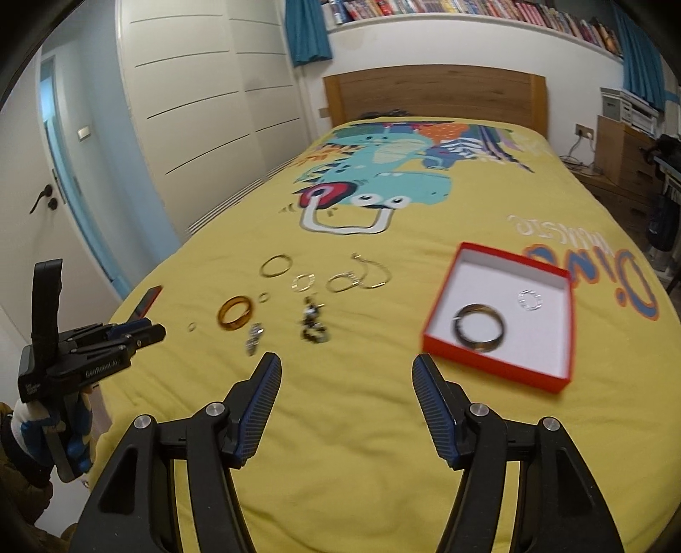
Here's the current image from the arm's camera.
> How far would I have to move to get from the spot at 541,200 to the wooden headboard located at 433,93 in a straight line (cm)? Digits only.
126.6
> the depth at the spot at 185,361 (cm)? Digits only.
38.9
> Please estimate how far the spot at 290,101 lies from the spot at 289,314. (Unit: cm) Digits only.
190.5
